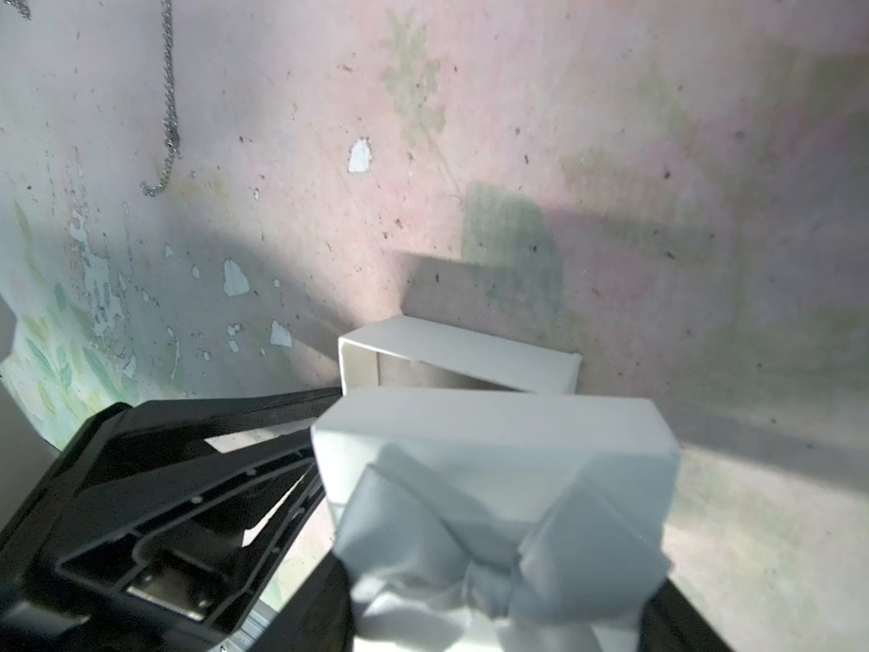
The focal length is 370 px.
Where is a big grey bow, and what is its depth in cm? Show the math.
Position in the image: (589, 569)
Edge pixels: (334, 553), (664, 577)
Size in pixels = sqrt((664 - 334)**2 + (577 - 553)**2) = 331 px
Actual size ~ 6.0 cm
Distance = focal length * actual size / size in pixels = 370 * 6.0 / 331 = 6.7 cm
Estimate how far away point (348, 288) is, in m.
0.152
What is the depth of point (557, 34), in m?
0.095
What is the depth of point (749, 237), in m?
0.091
